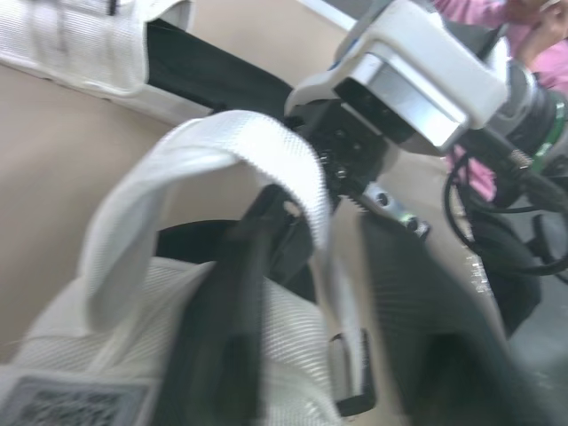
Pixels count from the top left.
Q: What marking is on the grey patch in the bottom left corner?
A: It has a blurry, square code-like pattern of dark and light marks.
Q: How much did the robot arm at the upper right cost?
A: The photo doesn't show its price, so I can't tell.
Q: which is deeper the strap near (222, 142) or pixel (45, 326)
Return JSON.
A: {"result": "pixel (45, 326)"}
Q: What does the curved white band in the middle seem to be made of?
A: Woven fabric webbing
Q: Is pixel (320, 224) more distant from the camera than 4 cm? Return JSON.
A: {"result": true}
